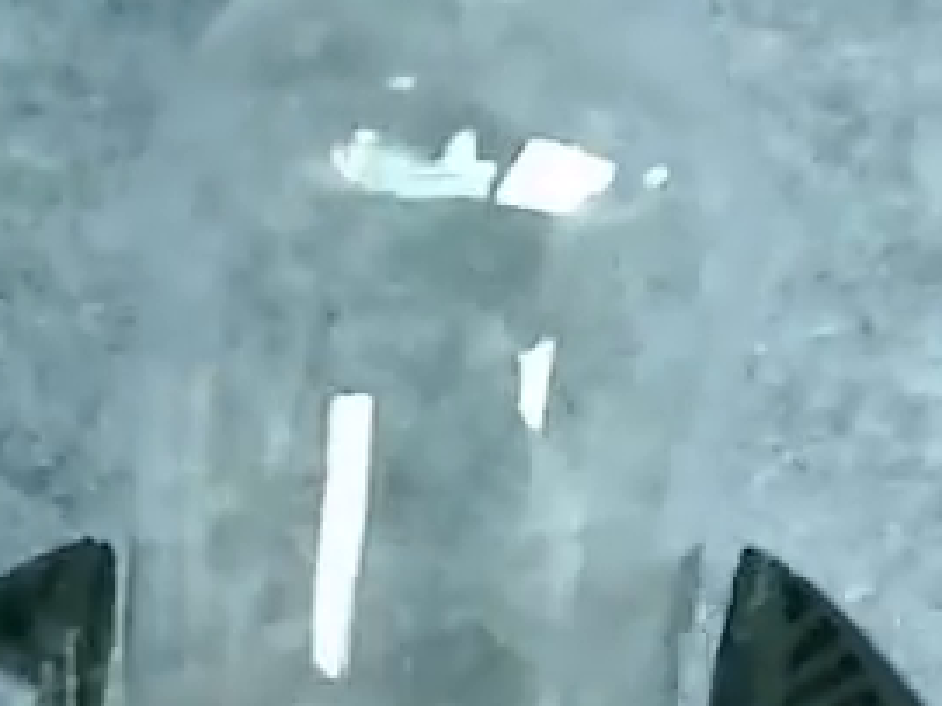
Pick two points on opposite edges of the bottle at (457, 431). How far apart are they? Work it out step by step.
Actual span: about 4.9 cm
Opposite edges: (132, 415), (705, 444)
Span in the image = sqrt((705 - 132)^2 + (444 - 415)^2) = 574 px
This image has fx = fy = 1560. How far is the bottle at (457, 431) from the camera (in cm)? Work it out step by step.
Depth = focal length * actual span / span in the image = 1560 * 4.9 / 574 = 13.3 cm
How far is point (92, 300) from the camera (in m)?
0.130
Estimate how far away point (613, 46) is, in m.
0.123
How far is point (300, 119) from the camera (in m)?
0.125
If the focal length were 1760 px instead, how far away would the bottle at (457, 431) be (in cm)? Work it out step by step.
Depth = focal length * actual span / span in the image = 1760 * 4.9 / 574 = 15.0 cm
